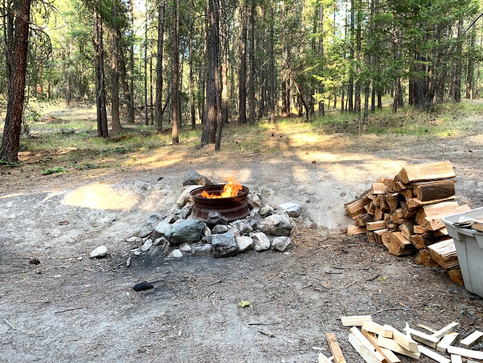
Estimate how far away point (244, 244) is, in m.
5.395
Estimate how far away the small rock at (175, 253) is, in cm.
536.7
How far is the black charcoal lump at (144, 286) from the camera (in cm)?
425.8
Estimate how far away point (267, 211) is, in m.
6.289
